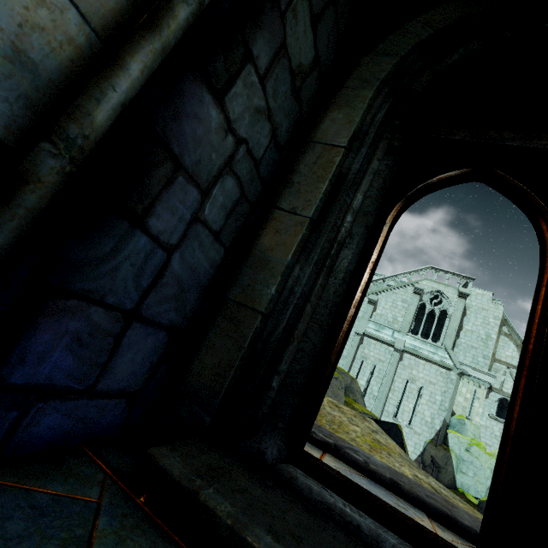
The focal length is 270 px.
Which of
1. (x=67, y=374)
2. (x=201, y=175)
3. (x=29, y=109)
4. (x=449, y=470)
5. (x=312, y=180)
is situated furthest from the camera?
(x=449, y=470)

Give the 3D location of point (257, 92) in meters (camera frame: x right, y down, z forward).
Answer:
(-0.09, -1.01, 1.53)

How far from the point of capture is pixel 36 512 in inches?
33.4

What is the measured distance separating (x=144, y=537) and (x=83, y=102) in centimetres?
138

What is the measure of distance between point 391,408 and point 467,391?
714 cm

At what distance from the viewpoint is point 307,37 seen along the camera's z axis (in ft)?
5.87

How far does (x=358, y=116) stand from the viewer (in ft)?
6.93

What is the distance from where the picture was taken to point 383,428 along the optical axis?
795cm

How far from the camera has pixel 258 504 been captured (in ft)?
3.67

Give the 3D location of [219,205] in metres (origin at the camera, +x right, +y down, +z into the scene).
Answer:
(-0.31, -0.39, 1.56)

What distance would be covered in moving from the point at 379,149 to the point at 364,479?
10.4ft

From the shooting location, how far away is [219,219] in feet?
5.25

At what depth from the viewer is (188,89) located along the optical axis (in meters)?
1.15

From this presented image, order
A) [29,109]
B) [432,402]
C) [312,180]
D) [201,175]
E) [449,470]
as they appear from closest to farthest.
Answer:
1. [29,109]
2. [201,175]
3. [312,180]
4. [449,470]
5. [432,402]

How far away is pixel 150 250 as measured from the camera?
1244 millimetres

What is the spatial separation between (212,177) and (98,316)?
0.86 metres

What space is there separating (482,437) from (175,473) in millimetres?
28953

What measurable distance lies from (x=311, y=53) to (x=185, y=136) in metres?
1.31

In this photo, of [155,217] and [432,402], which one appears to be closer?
[155,217]

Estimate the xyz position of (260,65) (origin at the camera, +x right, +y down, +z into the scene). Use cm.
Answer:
(-7, -114, 150)

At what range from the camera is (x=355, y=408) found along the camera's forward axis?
11695mm

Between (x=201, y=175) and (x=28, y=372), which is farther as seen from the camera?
(x=201, y=175)

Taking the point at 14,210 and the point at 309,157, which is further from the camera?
the point at 309,157
